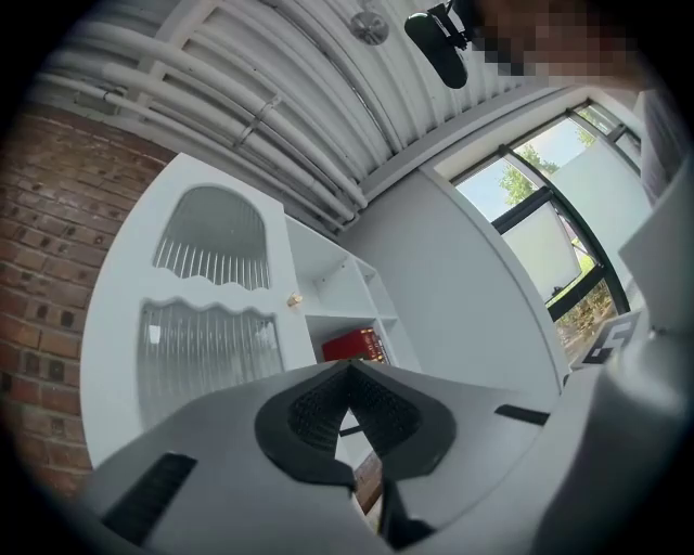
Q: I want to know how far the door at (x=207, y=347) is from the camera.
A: 0.151 meters
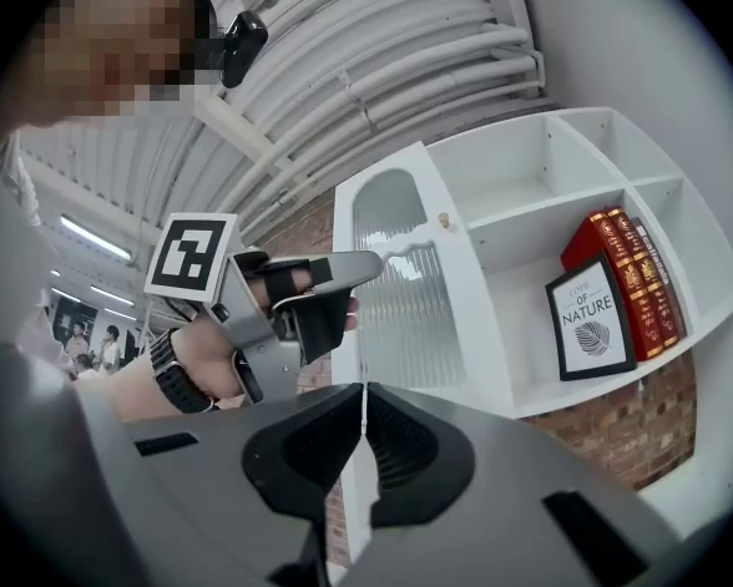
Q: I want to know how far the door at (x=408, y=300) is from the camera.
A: 0.328 meters
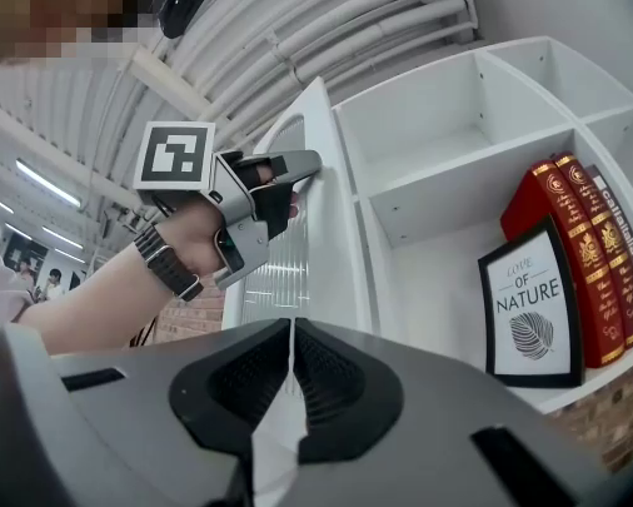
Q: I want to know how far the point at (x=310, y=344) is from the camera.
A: 0.094 meters
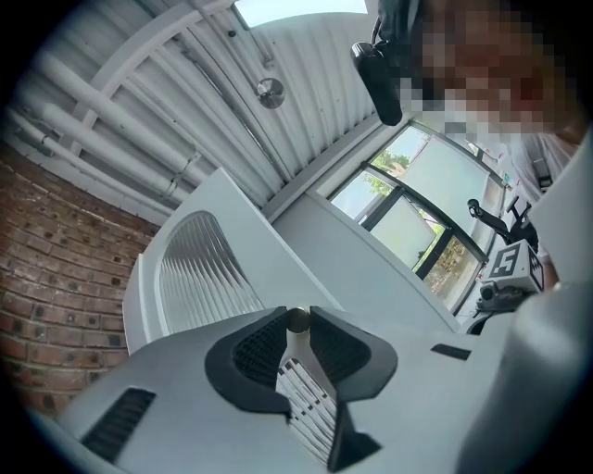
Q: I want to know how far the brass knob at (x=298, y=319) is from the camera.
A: 0.107 meters
